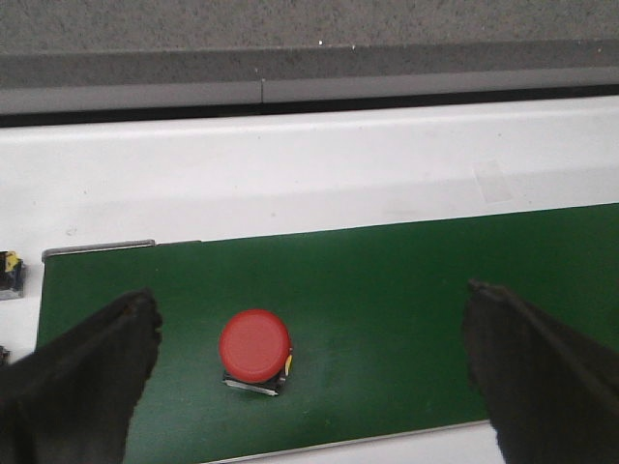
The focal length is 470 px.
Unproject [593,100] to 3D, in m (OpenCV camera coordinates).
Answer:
(0.326, -0.127, 0.552)

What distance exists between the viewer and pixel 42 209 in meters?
0.429

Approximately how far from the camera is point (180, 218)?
17.17 inches

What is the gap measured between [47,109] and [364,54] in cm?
30.9

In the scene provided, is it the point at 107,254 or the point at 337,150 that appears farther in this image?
the point at 337,150

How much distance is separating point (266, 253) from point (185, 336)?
0.268ft

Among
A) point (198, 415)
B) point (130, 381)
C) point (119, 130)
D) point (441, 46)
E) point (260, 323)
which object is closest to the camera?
point (130, 381)

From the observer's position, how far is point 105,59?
1.323 ft

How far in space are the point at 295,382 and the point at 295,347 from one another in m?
0.023

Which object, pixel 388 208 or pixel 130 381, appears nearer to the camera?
pixel 130 381

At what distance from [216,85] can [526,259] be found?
1.044 ft

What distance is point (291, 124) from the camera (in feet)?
1.638

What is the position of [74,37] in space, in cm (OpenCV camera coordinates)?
(-19.7, -14.5, 40.1)

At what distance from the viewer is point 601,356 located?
0.074 m

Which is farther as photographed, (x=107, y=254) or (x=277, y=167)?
(x=277, y=167)

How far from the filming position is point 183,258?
35.1 cm

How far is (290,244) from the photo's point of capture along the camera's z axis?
1.192ft

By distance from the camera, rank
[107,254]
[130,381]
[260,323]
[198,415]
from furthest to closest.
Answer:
[107,254] > [198,415] > [260,323] > [130,381]

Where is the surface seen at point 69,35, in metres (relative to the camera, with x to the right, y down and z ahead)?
(-0.202, -0.147, 0.402)

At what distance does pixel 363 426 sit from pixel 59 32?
391 mm

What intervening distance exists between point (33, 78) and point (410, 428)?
0.411 meters

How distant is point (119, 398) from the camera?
90mm

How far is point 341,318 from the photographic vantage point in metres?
0.341
